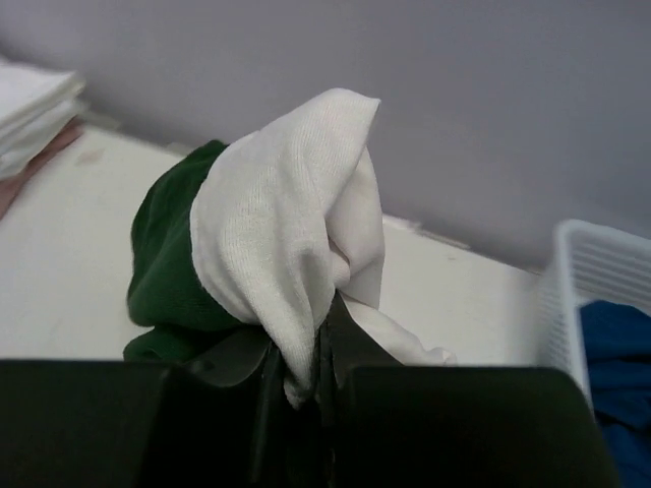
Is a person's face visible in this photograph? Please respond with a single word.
No

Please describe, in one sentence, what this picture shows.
A dark gripper holds bunched white and green fabric above a white surface, with folded cloth on the left and a white basket containing blue fabric on the right.

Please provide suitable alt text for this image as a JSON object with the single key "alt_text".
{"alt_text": "A black gripper grasping white and green fabric over a white surface, beside a white basket holding blue fabric."}

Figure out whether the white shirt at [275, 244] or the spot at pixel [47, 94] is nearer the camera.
white shirt at [275, 244]

